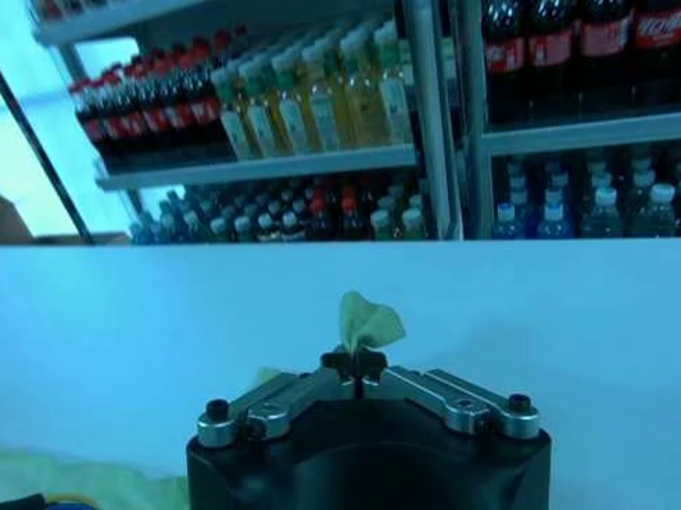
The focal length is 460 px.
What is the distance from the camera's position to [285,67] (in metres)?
0.784

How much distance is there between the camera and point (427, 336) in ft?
1.342

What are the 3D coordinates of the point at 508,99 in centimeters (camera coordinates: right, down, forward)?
(26.2, -24.3, 70.7)

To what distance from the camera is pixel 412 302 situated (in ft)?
1.471

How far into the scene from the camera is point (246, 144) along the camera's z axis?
0.887 m

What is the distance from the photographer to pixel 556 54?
65.5cm

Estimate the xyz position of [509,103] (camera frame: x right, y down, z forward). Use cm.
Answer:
(26.6, -23.9, 71.2)

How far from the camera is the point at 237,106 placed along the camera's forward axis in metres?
0.863

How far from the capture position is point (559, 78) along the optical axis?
67.3 cm

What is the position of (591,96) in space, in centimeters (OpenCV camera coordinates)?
(37.9, -23.9, 68.0)

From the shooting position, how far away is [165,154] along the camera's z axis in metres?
0.998

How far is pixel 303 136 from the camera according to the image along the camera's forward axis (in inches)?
32.81
